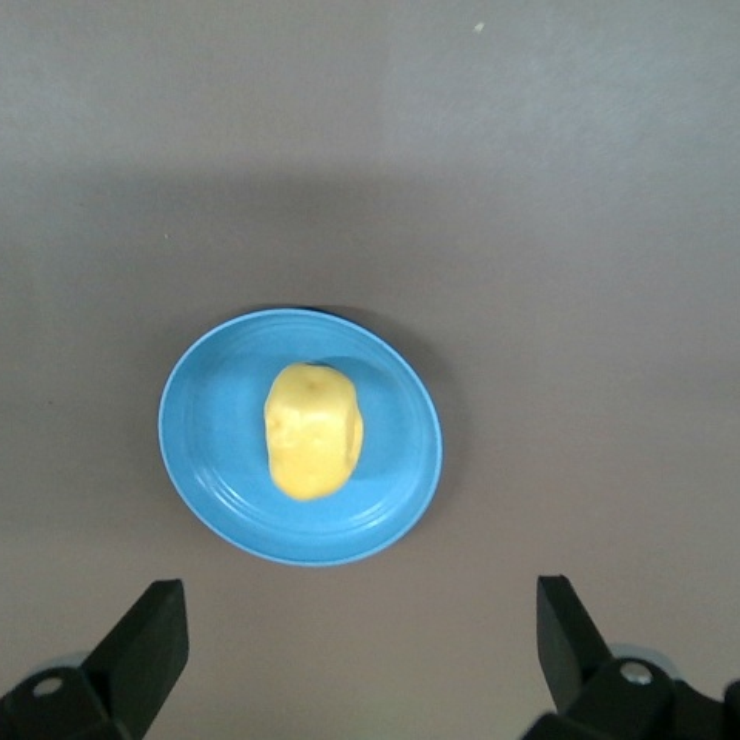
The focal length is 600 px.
The distance from the camera to the plate @ column 210, row 415 is 0.429 m.
The gripper's remaining advance to be level with the yellow potato @ column 313, row 423 is 0.223 m.
The lateral shift required before the jaws line up with the yellow potato @ column 313, row 423 is 0.044 m left.
Lining my fingers up with the plate @ column 210, row 415 takes a sideways move of 0.124 m left.
